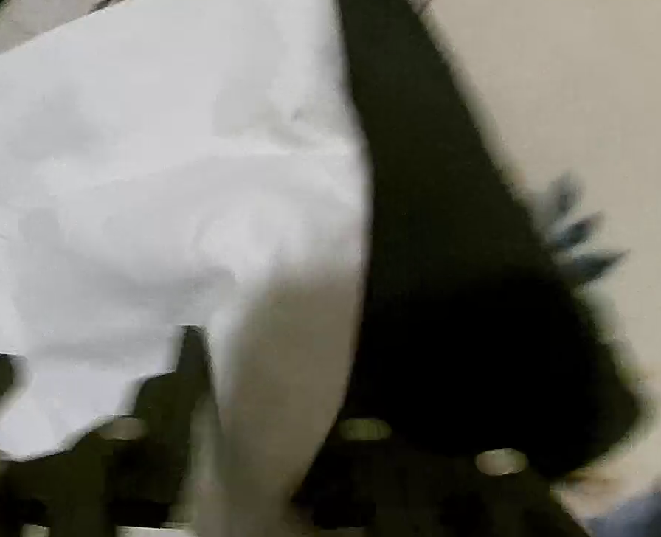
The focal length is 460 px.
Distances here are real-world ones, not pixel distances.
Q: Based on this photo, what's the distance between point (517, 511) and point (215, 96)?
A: 197 mm
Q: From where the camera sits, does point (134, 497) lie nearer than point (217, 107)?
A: yes
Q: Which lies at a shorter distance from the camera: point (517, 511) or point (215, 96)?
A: point (517, 511)
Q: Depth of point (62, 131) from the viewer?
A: 206 mm
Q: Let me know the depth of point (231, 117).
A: 195 mm
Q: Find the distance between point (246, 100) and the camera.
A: 194 mm
